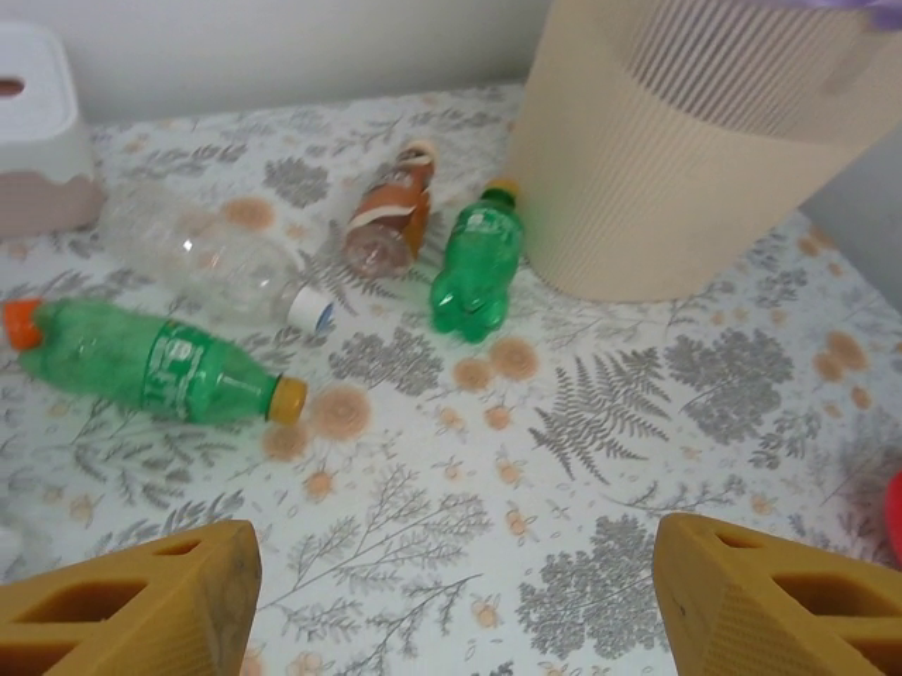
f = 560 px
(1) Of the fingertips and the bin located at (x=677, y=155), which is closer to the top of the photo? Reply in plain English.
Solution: The bin located at (x=677, y=155) is nearer the top of the photo than the fingertips.
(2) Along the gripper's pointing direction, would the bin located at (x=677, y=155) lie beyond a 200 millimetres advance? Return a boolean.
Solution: True
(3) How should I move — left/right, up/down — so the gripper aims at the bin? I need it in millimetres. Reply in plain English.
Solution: It needs 143 millimetres to the right and 26 millimetres up.
